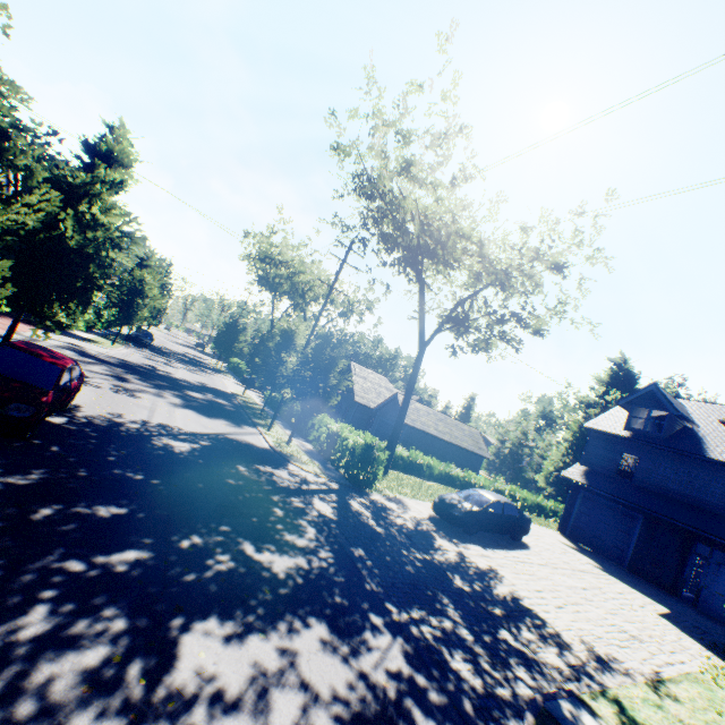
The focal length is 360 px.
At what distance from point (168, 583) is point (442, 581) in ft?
24.1

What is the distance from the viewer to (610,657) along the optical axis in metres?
9.11

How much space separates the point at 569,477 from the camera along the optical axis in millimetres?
22375

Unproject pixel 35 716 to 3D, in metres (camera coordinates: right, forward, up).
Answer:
(-2.92, 3.24, -3.17)

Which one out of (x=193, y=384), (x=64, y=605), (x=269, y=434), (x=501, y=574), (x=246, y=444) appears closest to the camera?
(x=64, y=605)

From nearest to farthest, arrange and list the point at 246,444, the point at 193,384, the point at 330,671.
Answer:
the point at 330,671, the point at 246,444, the point at 193,384

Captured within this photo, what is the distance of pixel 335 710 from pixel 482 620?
5.55m

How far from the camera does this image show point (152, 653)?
4312mm

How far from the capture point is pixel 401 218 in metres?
24.4

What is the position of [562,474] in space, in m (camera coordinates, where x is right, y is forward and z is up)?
(12.59, 22.83, -7.03)

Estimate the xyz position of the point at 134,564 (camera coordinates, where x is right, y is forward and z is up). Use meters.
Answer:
(-3.56, 5.65, -3.15)

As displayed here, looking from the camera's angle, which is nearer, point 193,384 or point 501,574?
point 501,574

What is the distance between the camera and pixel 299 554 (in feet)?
26.7

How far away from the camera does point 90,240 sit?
37.5 ft

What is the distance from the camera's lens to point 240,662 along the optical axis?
4703 millimetres

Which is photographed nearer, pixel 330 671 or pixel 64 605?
pixel 64 605

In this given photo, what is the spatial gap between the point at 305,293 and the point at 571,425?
1712 inches

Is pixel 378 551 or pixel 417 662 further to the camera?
pixel 378 551

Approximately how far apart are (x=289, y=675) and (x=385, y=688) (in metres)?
1.53

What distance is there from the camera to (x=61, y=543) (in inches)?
215

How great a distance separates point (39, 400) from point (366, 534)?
9.00 m

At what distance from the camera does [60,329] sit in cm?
2561

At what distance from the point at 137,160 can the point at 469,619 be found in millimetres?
31315
